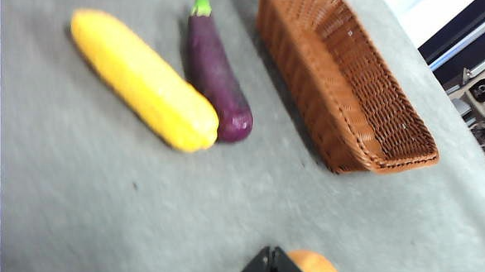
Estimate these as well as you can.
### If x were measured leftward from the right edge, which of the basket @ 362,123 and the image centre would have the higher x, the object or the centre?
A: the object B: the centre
B

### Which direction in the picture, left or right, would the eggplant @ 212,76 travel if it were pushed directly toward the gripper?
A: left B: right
B

